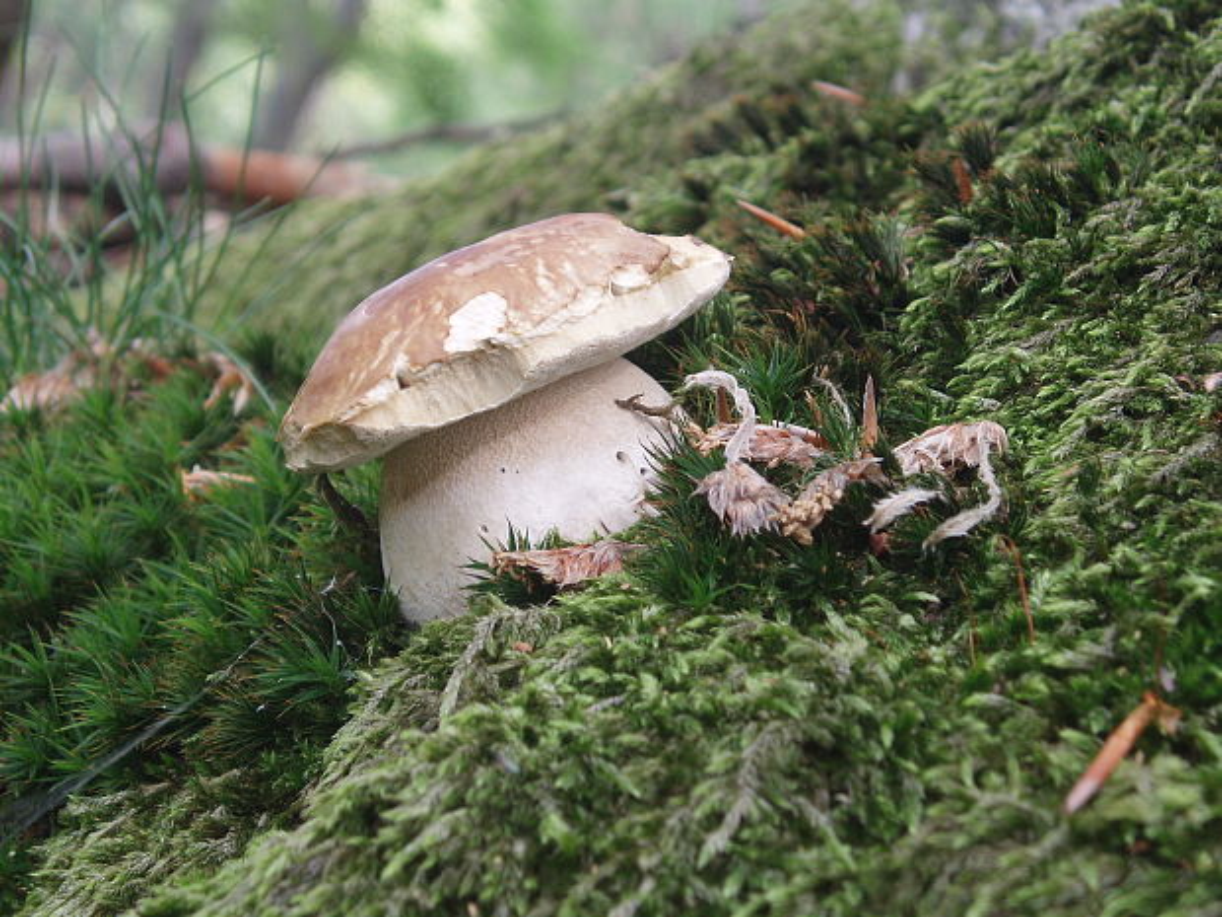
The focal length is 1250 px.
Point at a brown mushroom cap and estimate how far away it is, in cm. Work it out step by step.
Position in the image: (489, 332)
Edges: (280, 426), (698, 241)
Apparent span = sqrt((698 - 280)^2 + (426 - 241)^2) = 457 px
Real span: about 9.2 cm
Distance = focal length * real span / apparent span = 1250 * 9.2 / 457 = 25.2 cm
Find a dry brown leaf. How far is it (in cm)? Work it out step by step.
Position in the image: (566, 561)
Edges: (493, 566), (643, 549)
Apparent span = sqrt((643 - 493)^2 + (566 - 549)^2) = 151 px
Real span: about 3.1 cm
Distance = focal length * real span / apparent span = 1250 * 3.1 / 151 = 25.7 cm
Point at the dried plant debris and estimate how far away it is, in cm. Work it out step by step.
Position in the image: (738, 476)
Edges: (716, 369), (751, 533)
Apparent span = sqrt((751 - 716)^2 + (533 - 369)^2) = 168 px
Real span: about 3.2 cm
Distance = focal length * real span / apparent span = 1250 * 3.2 / 168 = 23.8 cm
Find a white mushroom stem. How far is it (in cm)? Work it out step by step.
Position in the image: (515, 482)
Edges: (383, 557), (665, 397)
Apparent span = sqrt((665 - 383)^2 + (557 - 397)^2) = 324 px
Real span: about 7.0 cm
Distance = focal length * real span / apparent span = 1250 * 7.0 / 324 = 27.0 cm
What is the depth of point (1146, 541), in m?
0.225
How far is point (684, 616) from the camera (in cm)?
23.8
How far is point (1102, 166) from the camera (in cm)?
29.8
